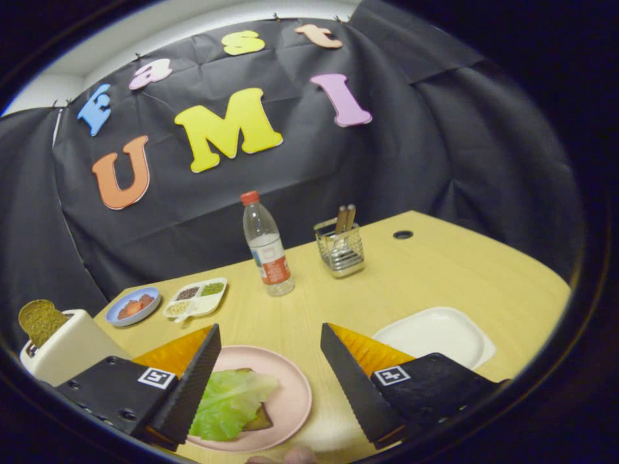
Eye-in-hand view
Is the spot at (153, 346) more in the foreground than the spot at (199, 303)? -> Yep.
Tell me if the spot at (334, 305) is nearer to the camera than 40cm. -> Yep.
How far away from the viewer does the spot at (349, 236) sit? -> Roughly 39.2cm.
From the camera, how far is the spot at (294, 225)? -> Roughly 77.5cm.
Is it the spot at (409, 301) or the spot at (167, 95) that's closer to the camera? -> The spot at (409, 301).
Give the 3D distance separating the spot at (294, 225) and the spot at (334, 305). -> Roughly 48.0cm.
